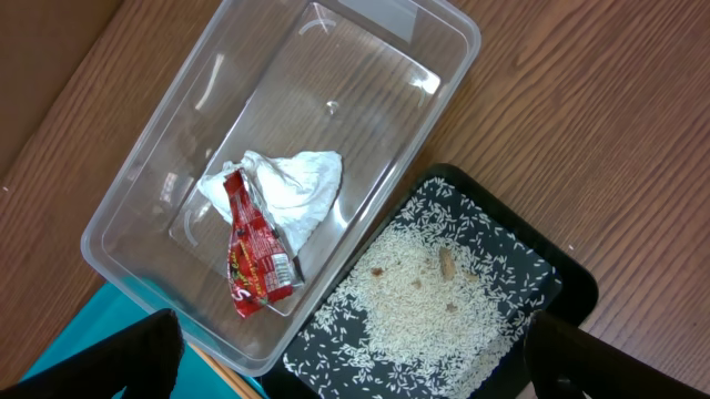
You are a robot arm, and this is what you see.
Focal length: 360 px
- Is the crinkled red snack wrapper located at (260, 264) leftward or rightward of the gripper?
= left
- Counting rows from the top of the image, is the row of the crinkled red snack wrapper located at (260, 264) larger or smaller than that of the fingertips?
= smaller
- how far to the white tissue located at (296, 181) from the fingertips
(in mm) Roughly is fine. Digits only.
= 263
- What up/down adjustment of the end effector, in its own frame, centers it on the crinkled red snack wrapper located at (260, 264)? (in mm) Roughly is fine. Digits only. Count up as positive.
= -128
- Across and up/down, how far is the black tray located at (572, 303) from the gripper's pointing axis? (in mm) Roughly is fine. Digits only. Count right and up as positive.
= [199, -149]
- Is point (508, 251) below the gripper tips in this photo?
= no
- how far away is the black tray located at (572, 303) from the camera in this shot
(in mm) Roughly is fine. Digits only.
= 323
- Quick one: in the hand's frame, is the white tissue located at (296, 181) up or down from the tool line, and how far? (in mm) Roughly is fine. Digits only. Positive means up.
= -58
